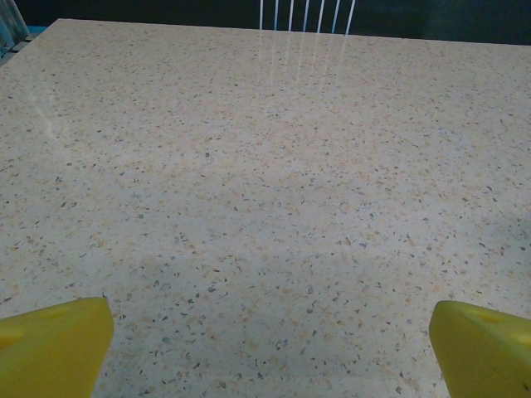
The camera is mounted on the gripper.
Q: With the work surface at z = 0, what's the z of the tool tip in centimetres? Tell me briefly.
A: To bring its tips level with the work surface, the hand must descend 7 centimetres.
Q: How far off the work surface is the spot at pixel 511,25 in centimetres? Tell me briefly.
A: The spot at pixel 511,25 is 2 centimetres above the work surface.
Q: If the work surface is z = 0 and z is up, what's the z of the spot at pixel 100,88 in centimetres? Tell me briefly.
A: Relative to the work surface, the height of the spot at pixel 100,88 is 0 centimetres.
